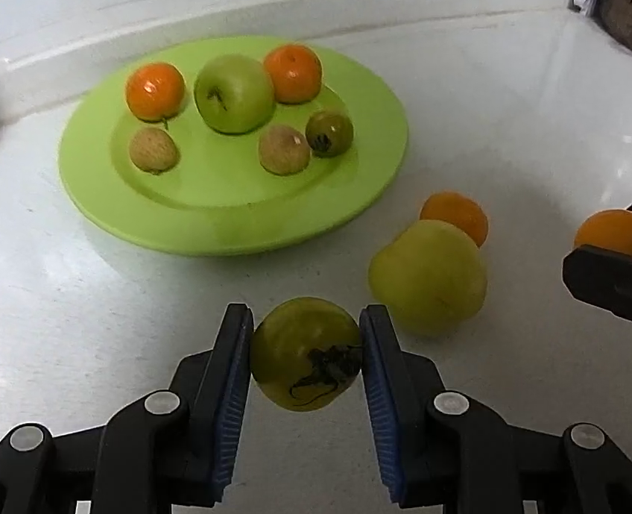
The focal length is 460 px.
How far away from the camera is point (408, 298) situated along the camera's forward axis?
0.181 meters

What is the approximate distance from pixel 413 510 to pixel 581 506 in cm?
12.1

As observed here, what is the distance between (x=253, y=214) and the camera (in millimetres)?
235

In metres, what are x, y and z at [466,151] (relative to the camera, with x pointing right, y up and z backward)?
(0.103, 0.069, -0.293)

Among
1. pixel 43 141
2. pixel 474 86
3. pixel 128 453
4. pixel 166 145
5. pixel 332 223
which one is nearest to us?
pixel 128 453

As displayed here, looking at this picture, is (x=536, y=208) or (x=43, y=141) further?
(x=43, y=141)

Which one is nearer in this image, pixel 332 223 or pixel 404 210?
pixel 332 223

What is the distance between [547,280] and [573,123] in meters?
0.182

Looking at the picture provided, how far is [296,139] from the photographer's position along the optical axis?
0.813 ft

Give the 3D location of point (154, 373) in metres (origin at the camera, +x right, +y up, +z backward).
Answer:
(-0.070, -0.053, -0.189)

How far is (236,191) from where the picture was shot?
0.254m

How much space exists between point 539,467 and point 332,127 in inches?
8.74

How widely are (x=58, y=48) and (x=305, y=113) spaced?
20.5 cm

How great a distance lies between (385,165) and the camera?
0.827 feet

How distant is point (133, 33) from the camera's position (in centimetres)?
30.6

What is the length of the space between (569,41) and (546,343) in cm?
42.2

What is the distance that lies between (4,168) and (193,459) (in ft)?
0.967

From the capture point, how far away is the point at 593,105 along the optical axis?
351 mm

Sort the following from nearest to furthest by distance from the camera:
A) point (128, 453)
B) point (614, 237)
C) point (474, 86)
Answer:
point (128, 453) → point (614, 237) → point (474, 86)

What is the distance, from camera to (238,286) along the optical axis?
220 mm

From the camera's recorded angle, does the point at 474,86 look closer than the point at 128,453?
No

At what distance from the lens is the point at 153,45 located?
0.322 m

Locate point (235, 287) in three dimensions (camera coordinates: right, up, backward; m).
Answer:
(-0.039, -0.015, -0.220)
